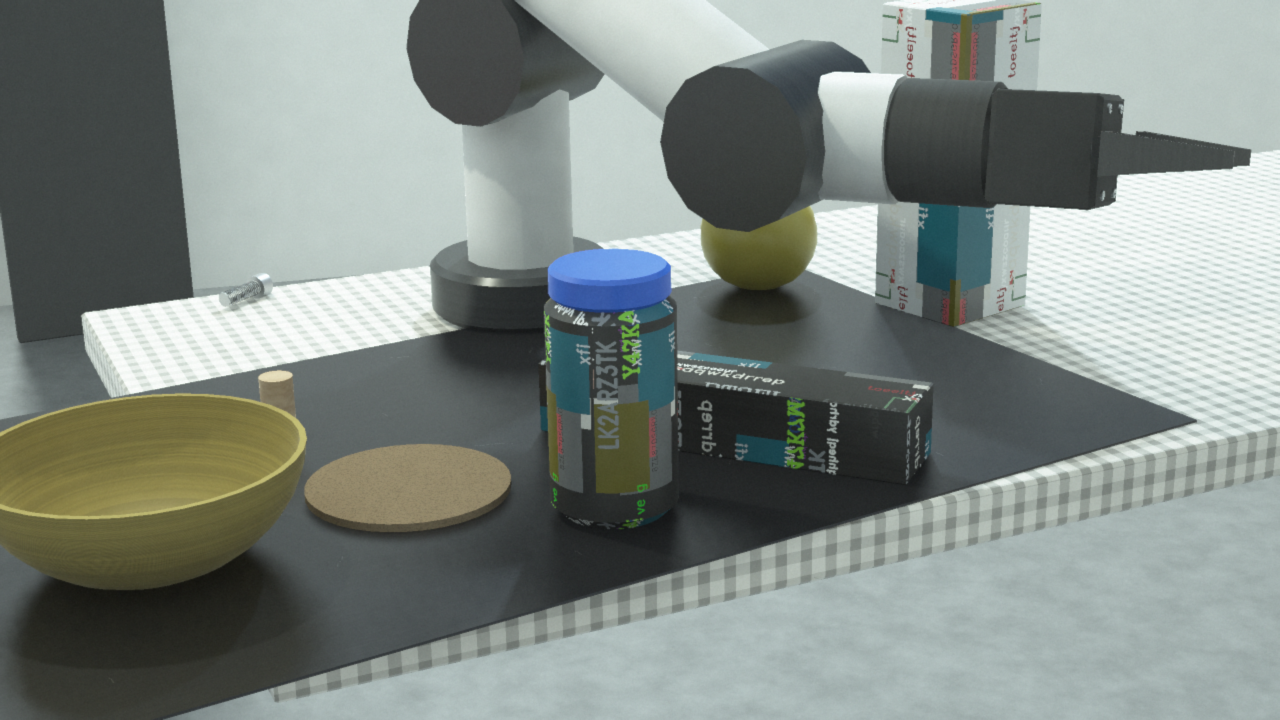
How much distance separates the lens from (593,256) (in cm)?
84.1

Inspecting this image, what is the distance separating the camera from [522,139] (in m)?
1.11

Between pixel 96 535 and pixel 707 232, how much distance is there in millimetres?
539

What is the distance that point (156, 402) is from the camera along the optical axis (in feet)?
2.87

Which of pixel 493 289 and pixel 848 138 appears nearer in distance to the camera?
pixel 848 138

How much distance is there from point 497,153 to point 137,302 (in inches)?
120.16

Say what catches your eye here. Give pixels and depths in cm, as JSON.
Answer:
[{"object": "jar", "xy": [612, 387], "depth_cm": 81.6}, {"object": "coaster", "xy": [407, 488], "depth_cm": 88.5}]

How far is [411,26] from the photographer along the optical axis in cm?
109.9

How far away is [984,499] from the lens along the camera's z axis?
88.4cm

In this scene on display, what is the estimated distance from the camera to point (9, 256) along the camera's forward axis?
3845mm

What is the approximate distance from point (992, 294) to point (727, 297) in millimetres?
172

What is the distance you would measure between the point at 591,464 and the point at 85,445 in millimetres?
244

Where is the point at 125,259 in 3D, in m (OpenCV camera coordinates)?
(-1.121, -0.219, 3.950)

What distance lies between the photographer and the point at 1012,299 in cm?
115.1

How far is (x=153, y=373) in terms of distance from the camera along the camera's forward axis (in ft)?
3.51

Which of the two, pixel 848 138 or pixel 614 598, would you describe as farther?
pixel 848 138

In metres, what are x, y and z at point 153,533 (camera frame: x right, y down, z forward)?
(-0.200, 0.071, 0.744)

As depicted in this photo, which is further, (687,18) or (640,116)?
(640,116)
